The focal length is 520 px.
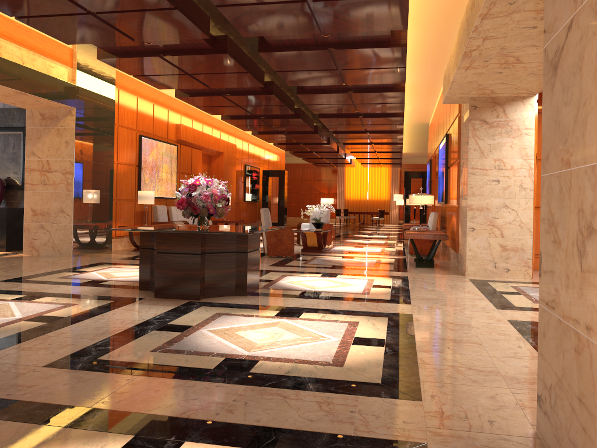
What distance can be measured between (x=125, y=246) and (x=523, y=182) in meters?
8.26

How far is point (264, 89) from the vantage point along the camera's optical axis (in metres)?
10.6

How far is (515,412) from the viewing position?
8.65 ft

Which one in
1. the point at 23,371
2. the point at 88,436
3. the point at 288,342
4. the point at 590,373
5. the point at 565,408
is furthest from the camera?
the point at 288,342

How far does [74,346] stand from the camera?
3.65 meters

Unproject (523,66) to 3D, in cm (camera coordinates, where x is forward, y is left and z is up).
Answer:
(614, -268, 162)

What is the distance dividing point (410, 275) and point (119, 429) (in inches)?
238

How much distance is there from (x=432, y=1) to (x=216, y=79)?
12.9ft

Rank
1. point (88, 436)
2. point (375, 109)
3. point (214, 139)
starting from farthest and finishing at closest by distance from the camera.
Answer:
point (214, 139)
point (375, 109)
point (88, 436)

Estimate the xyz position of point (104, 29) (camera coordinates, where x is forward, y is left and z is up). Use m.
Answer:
(6.76, 2.54, 2.27)

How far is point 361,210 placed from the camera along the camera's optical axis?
3263 cm

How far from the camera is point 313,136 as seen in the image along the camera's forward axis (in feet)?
55.3

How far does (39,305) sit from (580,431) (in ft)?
15.8

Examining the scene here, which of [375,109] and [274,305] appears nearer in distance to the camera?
[274,305]

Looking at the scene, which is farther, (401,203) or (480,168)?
(401,203)

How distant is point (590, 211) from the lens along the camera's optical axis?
70.2 inches

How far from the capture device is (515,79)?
6.73m

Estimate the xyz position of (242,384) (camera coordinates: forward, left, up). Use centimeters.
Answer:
(296, 32, -104)

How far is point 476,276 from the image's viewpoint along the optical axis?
7.83 metres

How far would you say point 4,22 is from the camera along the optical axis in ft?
25.9

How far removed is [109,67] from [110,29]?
412cm

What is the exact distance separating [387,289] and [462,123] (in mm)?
3726

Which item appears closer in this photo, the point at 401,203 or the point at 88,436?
the point at 88,436
